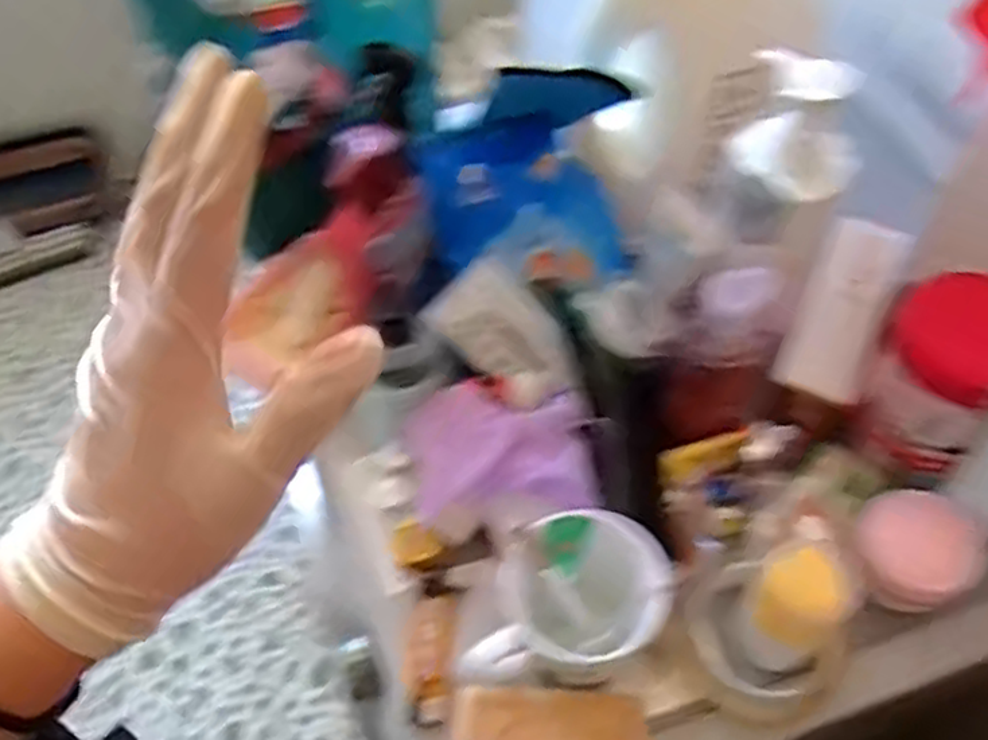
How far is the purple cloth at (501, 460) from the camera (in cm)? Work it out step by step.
Edge pixels: (407, 451), (589, 451)
Physical size ≈ 11.3 cm
Size in pixels = 589 − 407 = 182 px
Focal length ≈ 870 px
Distance = focal length × physical size / size in pixels = 870 × 11.3 / 182 = 54.0 cm
